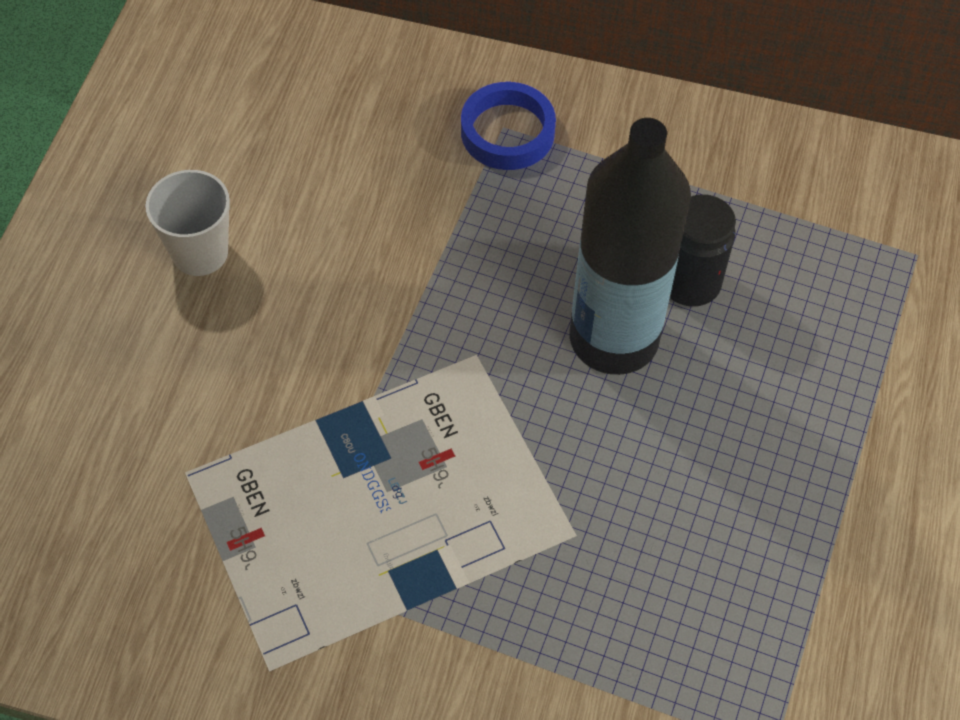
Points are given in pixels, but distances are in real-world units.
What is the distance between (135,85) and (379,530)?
58.8 centimetres

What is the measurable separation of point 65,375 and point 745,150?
0.73 m

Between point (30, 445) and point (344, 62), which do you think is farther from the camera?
point (344, 62)

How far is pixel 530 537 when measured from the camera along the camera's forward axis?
4.583 ft

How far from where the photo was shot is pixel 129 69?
5.484ft

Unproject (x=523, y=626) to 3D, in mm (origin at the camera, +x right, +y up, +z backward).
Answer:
(38, -233, -1354)

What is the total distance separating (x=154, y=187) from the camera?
148.8 cm

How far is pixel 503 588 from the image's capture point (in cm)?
137.2

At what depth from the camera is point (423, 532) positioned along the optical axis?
1398mm

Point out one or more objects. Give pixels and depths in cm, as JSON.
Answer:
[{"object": "bottle", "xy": [628, 252], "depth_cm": 130.9}]

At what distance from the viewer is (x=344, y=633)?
1.35 m

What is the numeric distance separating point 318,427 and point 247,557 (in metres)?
0.14

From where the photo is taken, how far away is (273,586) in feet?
4.49

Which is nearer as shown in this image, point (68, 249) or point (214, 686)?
point (214, 686)

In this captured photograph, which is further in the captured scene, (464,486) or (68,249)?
(68,249)

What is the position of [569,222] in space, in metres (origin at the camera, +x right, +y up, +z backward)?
(0.091, 0.140, -1.575)

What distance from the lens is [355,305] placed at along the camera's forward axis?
59.90 inches

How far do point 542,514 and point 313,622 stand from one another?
0.23m
